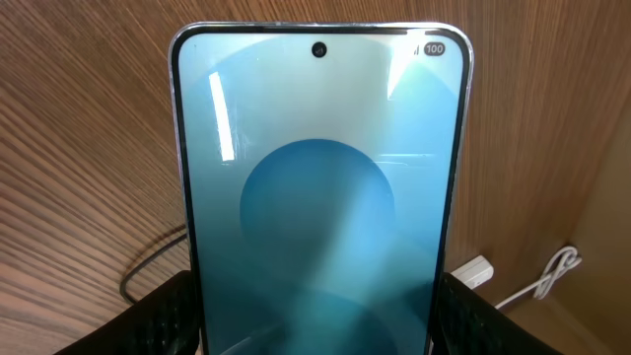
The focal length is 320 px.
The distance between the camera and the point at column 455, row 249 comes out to 18.3 in.
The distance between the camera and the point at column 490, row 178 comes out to 15.1 in.
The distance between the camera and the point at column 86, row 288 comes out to 10.0 in.
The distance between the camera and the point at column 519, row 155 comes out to 14.8 in.
